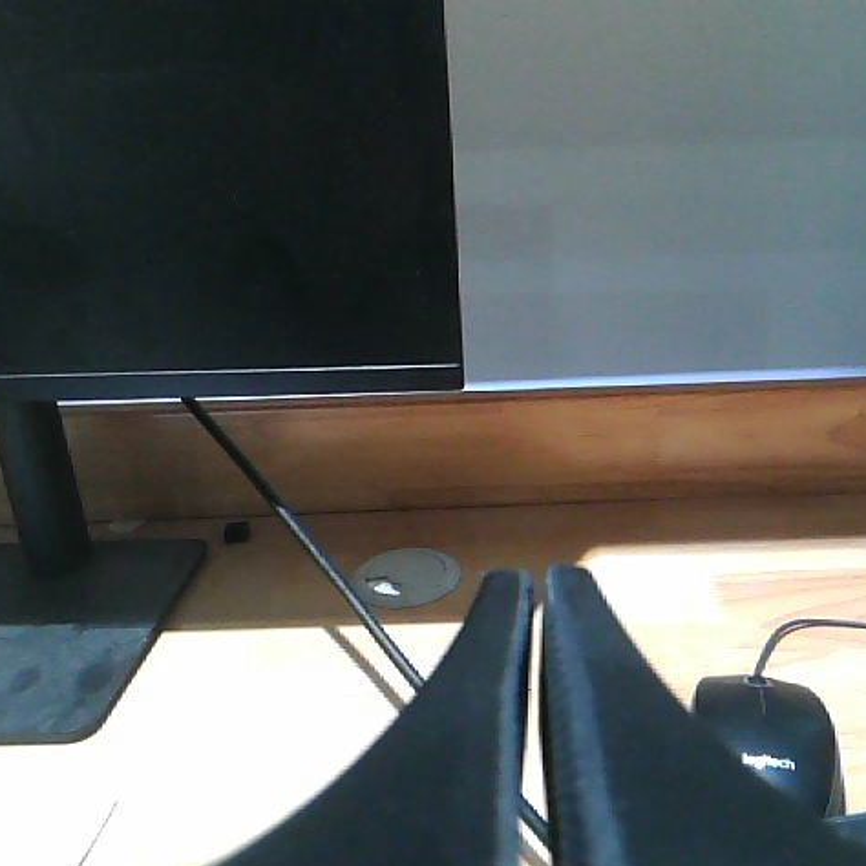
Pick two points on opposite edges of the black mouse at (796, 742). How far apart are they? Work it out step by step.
Physical size ≈ 7.8 cm
Opposite edges: (720, 676), (843, 784)
Size in pixels = √((843 - 720)² + (784 - 676)²) = 164 px
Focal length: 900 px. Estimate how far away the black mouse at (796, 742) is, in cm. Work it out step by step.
Distance from the camera = focal length · physical size / size in pixels = 900 · 7.8 / 164 = 42.8 cm
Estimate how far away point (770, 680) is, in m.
0.46
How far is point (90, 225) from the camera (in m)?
0.41
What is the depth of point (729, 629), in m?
0.53
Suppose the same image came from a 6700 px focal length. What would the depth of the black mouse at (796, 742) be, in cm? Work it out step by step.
Distance from the camera = focal length · physical size / size in pixels = 6700 · 7.8 / 164 = 318.7 cm
